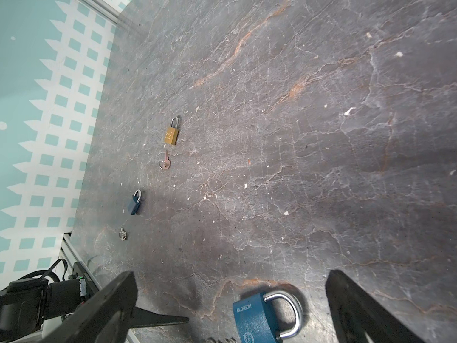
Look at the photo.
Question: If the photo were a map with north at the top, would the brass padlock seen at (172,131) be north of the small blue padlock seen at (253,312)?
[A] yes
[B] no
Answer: A

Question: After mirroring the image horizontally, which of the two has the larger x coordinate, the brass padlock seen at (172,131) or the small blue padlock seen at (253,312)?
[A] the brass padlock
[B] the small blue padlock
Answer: A

